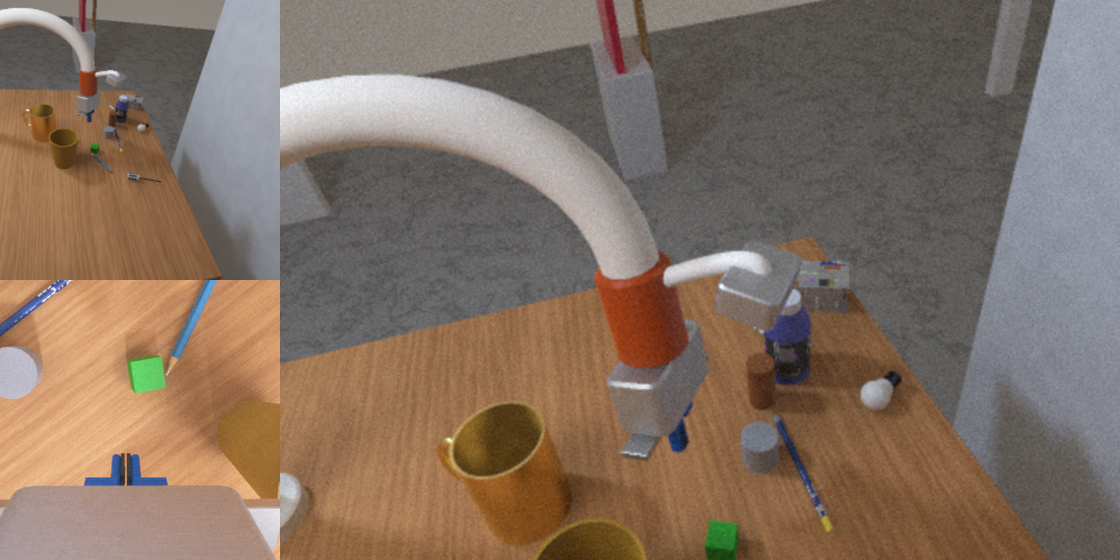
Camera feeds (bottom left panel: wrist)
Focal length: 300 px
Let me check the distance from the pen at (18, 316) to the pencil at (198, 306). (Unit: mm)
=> approximately 145mm
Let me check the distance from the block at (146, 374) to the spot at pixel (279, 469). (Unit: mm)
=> approximately 115mm
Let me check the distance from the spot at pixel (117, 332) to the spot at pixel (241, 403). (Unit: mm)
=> approximately 129mm
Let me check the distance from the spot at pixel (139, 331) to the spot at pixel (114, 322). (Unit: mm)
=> approximately 22mm
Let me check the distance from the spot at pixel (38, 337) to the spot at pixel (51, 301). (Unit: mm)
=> approximately 31mm
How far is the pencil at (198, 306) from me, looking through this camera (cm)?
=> approximately 24.8cm
